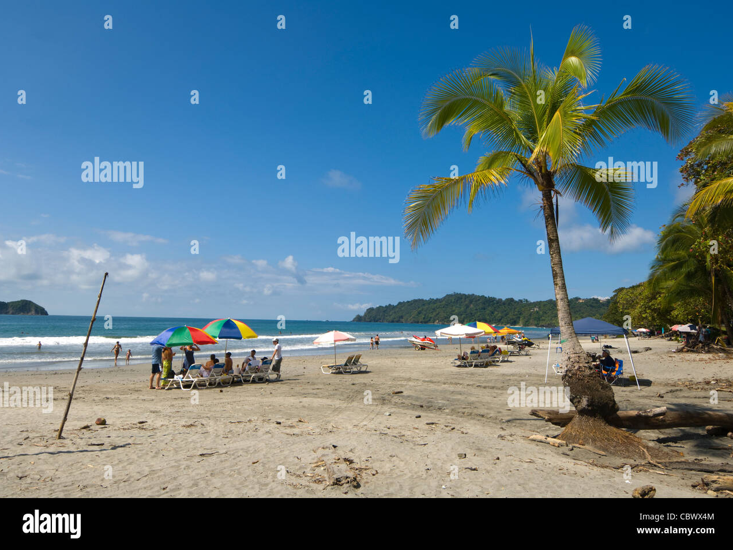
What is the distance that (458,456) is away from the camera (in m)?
5.88

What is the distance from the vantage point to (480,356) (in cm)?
2247

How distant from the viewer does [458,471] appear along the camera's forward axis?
5.24 meters

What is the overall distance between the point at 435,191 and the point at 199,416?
693 centimetres

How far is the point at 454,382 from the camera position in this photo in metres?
15.3

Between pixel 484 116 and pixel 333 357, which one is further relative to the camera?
pixel 333 357

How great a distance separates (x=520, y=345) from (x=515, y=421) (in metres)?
24.6

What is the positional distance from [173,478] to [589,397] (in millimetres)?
6345

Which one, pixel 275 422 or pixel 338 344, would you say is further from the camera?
pixel 338 344

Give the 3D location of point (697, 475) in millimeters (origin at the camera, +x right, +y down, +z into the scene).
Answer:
(4559, 2756, 5530)

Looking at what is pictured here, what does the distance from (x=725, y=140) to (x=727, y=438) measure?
6594 mm

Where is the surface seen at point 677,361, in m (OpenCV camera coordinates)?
(16.46, 4.58, 21.27)

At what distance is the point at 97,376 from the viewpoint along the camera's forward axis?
19270 millimetres

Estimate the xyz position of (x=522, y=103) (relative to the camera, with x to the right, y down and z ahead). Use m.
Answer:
(2.98, -3.29, 7.70)

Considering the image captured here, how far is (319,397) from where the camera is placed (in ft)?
40.3

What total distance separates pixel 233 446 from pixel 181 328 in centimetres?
825

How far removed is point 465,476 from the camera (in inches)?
199

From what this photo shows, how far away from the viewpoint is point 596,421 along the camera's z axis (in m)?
6.76

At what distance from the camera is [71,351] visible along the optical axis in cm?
3655

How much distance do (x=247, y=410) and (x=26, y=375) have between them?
54.8 ft

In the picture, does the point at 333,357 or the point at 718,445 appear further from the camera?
the point at 333,357
